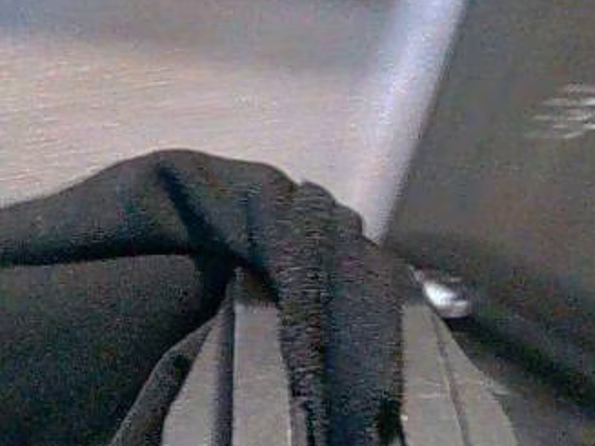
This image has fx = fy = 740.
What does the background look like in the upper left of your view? It is a pale, beige-grey surface with a faint streaky texture.
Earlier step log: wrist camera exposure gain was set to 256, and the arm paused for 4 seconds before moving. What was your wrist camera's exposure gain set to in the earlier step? It was set to 256.
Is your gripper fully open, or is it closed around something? It looks closed around something, with its fingers on either side of the material.
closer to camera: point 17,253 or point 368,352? Point 368,352
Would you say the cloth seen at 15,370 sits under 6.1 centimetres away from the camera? No
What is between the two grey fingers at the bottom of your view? A piece of dark fabric with a ribbed band is between the two grey fingers.
